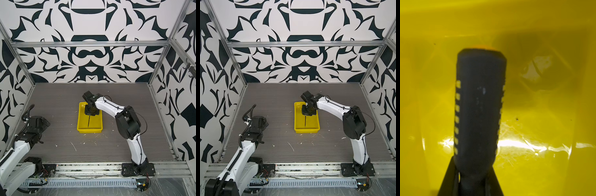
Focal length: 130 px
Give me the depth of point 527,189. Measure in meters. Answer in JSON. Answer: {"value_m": 0.158}
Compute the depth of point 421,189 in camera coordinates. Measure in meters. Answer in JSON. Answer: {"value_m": 0.153}
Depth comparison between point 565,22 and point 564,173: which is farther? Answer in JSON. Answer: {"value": "point 564,173"}
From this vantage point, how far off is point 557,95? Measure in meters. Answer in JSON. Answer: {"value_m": 0.125}
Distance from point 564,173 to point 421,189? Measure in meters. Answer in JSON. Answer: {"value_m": 0.163}
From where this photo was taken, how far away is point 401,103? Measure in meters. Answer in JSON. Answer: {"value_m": 0.114}
